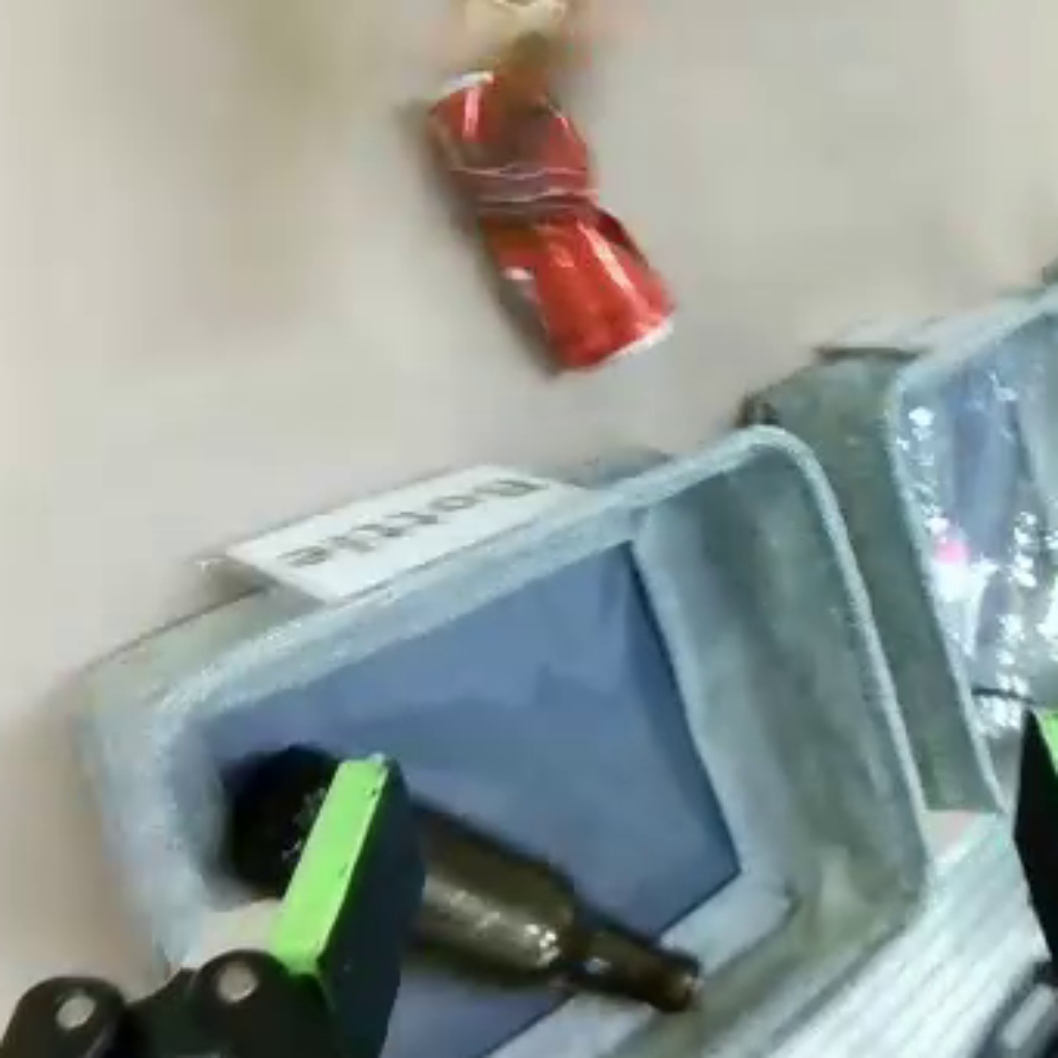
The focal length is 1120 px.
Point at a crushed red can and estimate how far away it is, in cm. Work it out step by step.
Pixel: (510, 153)
Edges: (467, 75), (621, 355)
Apparent size = sqrt((621 - 467)**2 + (355 - 75)**2) = 320 px
Real size ~ 12.7 cm
Depth = focal length * real size / apparent size = 1120 * 12.7 / 320 = 44.5 cm
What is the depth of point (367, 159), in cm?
42.9
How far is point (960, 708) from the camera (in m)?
0.477
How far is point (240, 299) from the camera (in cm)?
38.7
